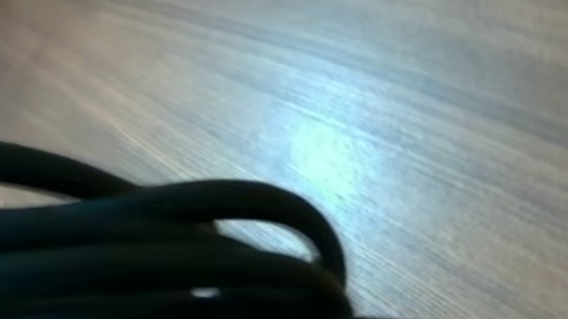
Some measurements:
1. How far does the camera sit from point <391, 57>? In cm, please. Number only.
40.7
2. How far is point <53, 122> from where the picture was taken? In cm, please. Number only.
59.0
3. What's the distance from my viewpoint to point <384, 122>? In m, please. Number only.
0.388
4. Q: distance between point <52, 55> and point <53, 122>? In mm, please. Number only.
101
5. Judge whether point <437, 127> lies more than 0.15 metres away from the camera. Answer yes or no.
Yes.
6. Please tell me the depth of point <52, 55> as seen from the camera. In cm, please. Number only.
64.4
